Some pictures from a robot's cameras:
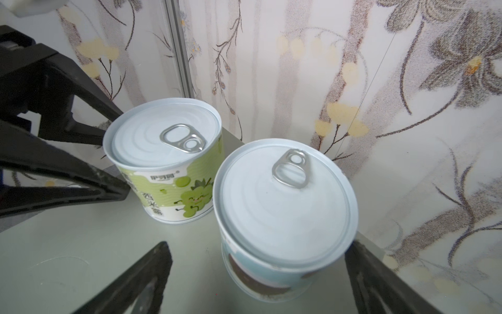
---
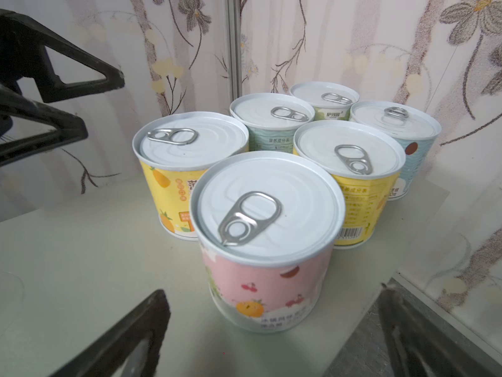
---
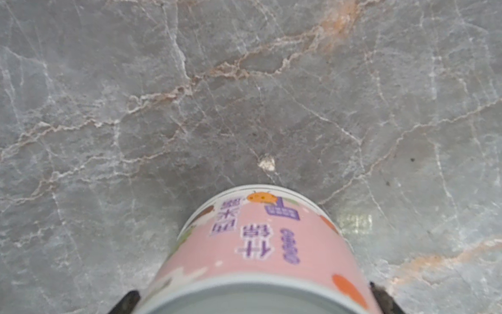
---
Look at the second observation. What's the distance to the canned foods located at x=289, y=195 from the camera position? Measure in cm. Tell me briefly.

Around 10.7 cm.

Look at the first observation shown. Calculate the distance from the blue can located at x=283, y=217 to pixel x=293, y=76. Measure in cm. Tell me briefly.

36.6 cm

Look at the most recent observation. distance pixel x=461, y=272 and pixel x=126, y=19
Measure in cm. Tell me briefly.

16.6 cm or so.

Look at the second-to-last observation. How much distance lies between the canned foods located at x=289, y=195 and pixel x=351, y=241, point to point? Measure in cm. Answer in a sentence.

I get 7.3 cm.

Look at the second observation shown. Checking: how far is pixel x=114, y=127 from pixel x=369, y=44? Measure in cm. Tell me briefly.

About 69.8 cm, straight-line.

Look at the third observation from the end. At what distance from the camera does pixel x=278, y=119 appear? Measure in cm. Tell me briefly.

Close to 48.0 cm.

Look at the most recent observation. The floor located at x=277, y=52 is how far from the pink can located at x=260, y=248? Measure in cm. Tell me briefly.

~7.1 cm

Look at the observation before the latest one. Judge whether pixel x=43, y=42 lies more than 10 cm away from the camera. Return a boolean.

true

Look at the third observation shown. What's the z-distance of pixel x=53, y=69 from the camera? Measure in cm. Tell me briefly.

About 11.4 cm from the camera.

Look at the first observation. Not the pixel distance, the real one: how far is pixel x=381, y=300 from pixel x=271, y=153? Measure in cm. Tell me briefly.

approx 8.2 cm

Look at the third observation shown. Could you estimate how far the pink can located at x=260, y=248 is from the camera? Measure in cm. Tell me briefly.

Roughly 7.1 cm.

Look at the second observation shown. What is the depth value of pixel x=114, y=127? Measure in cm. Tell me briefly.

Depth: 66.2 cm.

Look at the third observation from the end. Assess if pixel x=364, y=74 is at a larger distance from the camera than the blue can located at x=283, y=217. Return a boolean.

true

